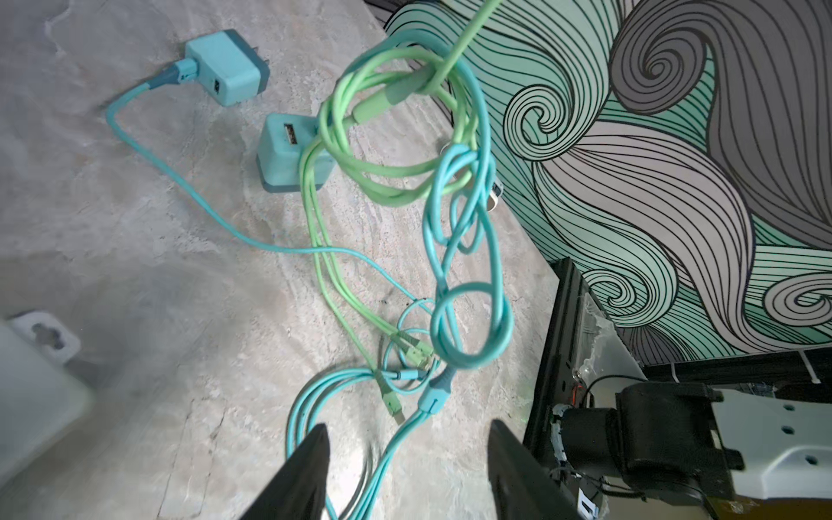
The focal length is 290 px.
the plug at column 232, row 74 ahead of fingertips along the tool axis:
205 mm.
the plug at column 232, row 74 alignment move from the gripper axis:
134 mm to the left, 111 mm up.
